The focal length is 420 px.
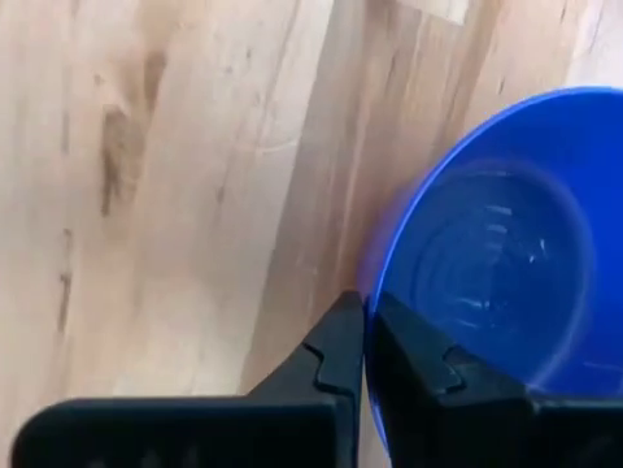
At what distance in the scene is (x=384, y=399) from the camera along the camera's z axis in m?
0.086

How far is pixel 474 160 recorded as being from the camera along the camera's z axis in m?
0.130

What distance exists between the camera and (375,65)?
0.133 metres

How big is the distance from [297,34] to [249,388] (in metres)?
0.112

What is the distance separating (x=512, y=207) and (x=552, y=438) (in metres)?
0.117

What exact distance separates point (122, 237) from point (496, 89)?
0.130m

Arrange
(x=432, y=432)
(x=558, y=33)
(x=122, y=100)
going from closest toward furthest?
1. (x=432, y=432)
2. (x=122, y=100)
3. (x=558, y=33)

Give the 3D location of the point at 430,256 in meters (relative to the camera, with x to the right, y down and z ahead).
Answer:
(0.039, 0.007, 0.137)

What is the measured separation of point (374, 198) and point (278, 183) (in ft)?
0.104

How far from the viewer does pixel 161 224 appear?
0.126 m

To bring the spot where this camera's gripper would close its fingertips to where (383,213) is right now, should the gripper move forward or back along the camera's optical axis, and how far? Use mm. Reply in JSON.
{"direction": "forward", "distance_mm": 30}

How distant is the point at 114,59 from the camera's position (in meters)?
0.119

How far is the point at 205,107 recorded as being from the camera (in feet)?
0.410

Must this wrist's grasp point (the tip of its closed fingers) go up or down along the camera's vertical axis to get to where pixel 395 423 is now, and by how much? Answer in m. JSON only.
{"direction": "down", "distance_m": 0.017}

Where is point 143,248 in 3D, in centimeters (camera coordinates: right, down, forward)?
(-5.0, 0.4, 12.6)

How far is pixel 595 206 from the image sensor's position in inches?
5.29

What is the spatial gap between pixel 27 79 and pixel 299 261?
91mm

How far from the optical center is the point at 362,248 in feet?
0.454

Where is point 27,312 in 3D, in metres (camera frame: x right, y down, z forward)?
(-0.081, 0.023, 0.122)

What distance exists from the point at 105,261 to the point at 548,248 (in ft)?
0.470

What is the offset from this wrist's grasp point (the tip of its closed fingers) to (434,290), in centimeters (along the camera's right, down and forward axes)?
(2.6, 0.0, 3.1)

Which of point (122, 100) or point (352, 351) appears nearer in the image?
point (352, 351)

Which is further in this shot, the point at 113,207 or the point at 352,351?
the point at 113,207

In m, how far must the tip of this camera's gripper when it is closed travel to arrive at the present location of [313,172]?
0.047

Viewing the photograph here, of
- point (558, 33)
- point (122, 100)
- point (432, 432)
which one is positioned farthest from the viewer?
point (558, 33)

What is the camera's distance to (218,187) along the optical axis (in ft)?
0.420
